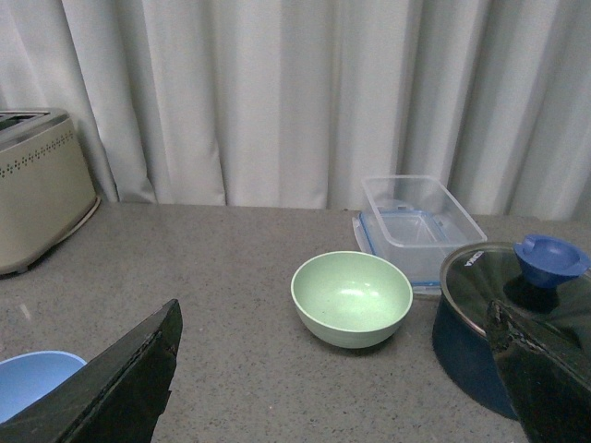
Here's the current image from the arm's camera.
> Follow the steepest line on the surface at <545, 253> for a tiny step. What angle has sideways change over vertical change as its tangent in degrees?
69
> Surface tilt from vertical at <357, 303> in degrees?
67
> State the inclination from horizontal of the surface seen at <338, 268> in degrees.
64
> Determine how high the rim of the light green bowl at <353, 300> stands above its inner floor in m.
0.053
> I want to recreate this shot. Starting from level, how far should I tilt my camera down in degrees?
29
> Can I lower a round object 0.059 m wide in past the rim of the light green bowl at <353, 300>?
yes
